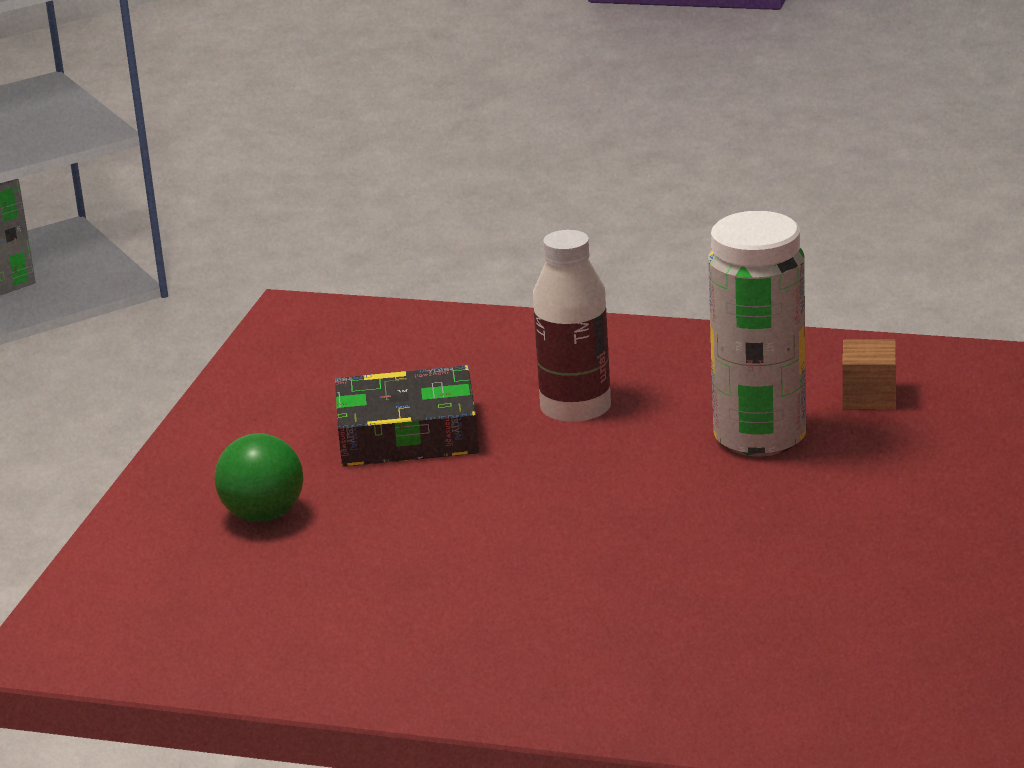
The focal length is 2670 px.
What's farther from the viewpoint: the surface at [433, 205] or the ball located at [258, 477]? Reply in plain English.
Comparing how far the surface at [433, 205] and the ball located at [258, 477] are from the camera, the farther is the surface at [433, 205].
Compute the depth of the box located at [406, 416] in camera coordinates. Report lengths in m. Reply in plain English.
The estimated depth of the box located at [406, 416] from the camera is 1.76 metres.
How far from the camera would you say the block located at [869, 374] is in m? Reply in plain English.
The block located at [869, 374] lies at roughly 1.78 metres from the camera.
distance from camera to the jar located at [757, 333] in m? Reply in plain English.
The camera is separated from the jar located at [757, 333] by 1.70 metres.
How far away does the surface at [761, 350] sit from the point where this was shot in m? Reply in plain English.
In camera coordinates, the surface at [761, 350] has a depth of 1.71 metres.
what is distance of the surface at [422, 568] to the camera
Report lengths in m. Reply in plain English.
Along the camera's viewing axis, the surface at [422, 568] is 1.65 metres out.
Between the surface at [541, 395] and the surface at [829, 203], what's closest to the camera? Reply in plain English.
Checking the surface at [541, 395] against the surface at [829, 203], the one with less depth is the surface at [541, 395].
